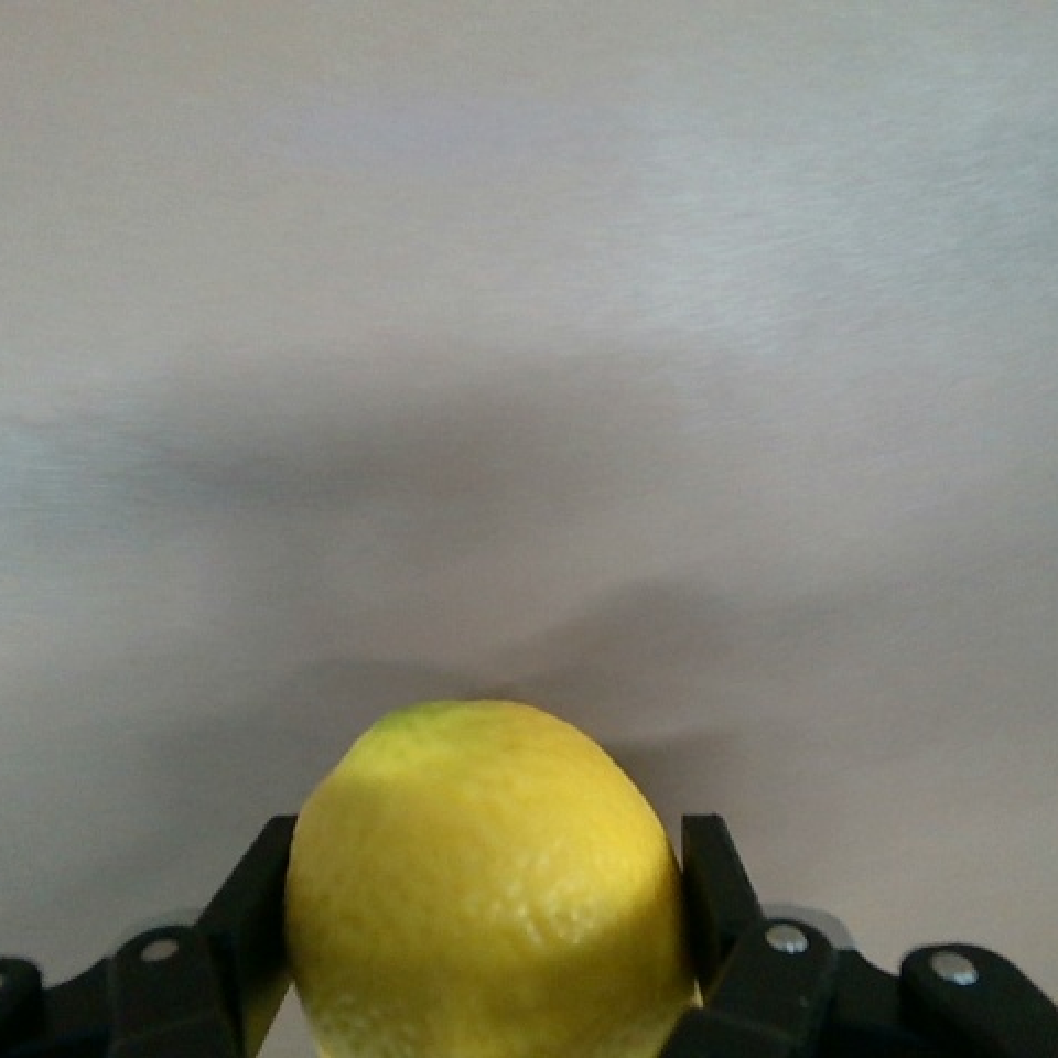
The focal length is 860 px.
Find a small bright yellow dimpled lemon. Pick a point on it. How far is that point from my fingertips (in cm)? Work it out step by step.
Where the fingertips would meet: at (498, 843), depth ≈ 16.4 cm
Small bright yellow dimpled lemon: at (483, 893), depth ≈ 11.8 cm
Ahead = object depth − fingertip depth = 11.8 − 16.4 = -4.6 cm
Right of the fingertips ≈ 0.1 cm
Down from the fingertips ≈ -1.0 cm
Distance = √(ahead² + right² + down²) = √((-4.6)² + 0.1² + (-1.0)²) = 4.7 cm
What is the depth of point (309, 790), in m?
0.19
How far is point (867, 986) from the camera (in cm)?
10.8
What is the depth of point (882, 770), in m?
0.19
